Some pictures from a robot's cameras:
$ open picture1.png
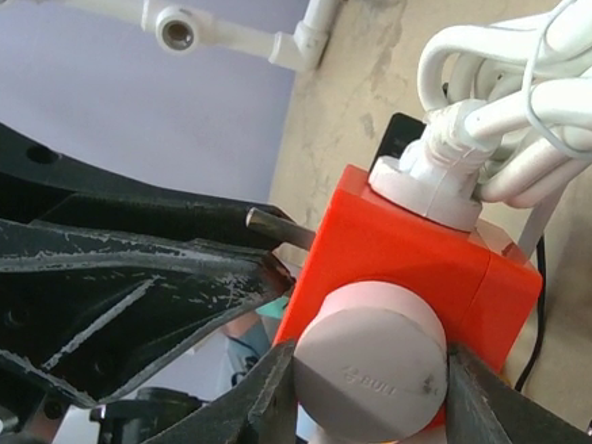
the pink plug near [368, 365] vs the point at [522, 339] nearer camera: pink plug near [368, 365]
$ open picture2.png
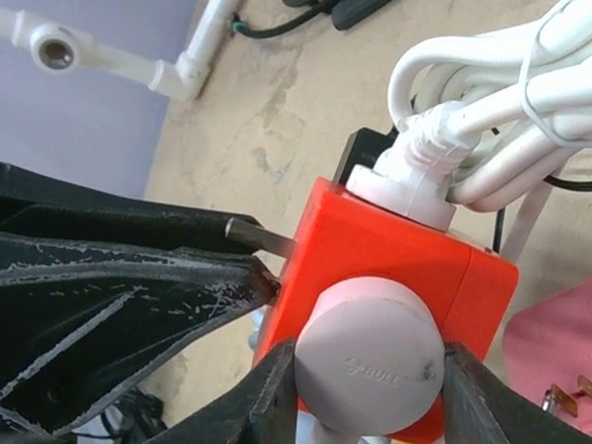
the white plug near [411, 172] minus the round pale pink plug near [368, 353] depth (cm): 3
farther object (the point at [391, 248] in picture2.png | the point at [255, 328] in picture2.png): point at [255, 328] in picture2.png
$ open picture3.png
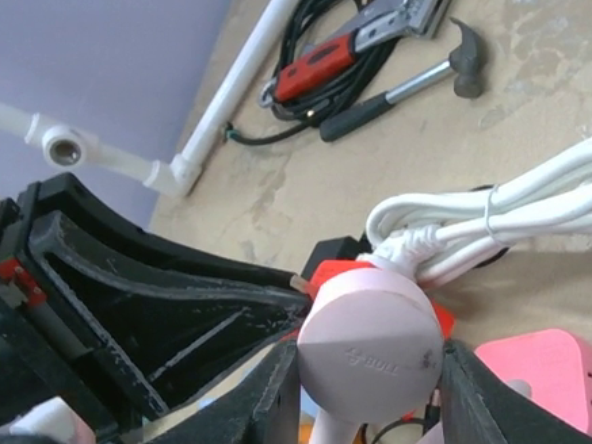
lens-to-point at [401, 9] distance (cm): 46
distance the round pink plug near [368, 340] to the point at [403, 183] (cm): 28
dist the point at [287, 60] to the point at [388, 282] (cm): 48
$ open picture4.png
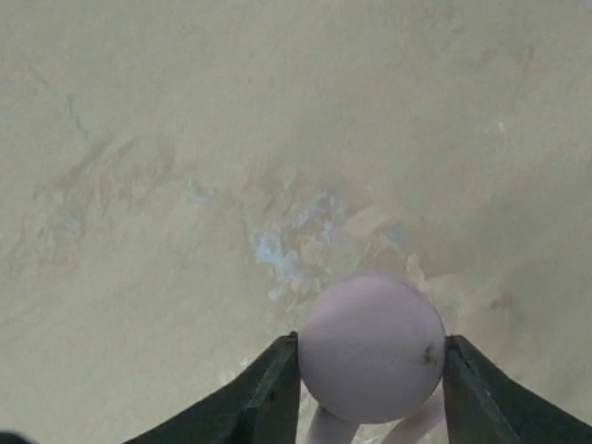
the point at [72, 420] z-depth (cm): 27
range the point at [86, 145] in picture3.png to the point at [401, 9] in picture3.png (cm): 35
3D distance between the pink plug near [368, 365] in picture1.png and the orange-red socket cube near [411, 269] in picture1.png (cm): 3
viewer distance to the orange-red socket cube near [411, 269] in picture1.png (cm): 15
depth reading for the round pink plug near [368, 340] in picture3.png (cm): 14
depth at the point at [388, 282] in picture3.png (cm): 14
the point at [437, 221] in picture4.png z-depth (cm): 22
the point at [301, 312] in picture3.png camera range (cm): 28
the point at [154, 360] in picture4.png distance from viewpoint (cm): 26
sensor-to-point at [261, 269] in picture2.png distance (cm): 18
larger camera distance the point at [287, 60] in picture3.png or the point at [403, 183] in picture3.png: point at [287, 60] in picture3.png
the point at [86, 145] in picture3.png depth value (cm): 63
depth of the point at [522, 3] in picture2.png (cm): 29
